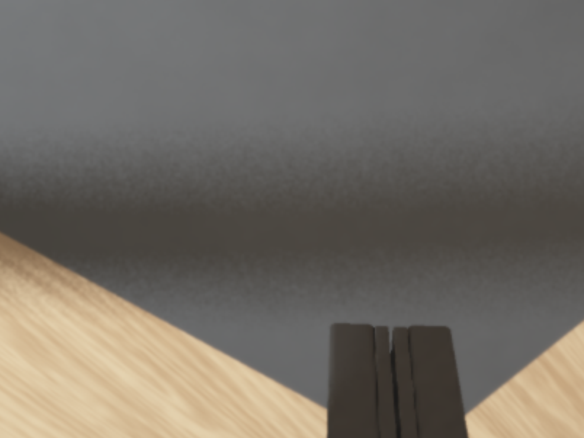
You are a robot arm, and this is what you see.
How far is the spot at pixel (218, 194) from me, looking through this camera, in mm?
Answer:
Looks like 432mm.
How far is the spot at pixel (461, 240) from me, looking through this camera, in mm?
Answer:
Looks like 456mm.
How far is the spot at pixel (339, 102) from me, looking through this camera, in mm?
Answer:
Looks like 407mm.
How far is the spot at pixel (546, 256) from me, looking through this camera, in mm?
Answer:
Looks like 465mm.
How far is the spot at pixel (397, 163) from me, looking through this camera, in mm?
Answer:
Looks like 427mm.
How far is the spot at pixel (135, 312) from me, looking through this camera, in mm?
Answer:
Looks like 471mm.
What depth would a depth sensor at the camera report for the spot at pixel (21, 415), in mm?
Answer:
Approximately 509mm.
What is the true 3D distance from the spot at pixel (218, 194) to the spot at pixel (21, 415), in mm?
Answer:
Best guess: 180mm.
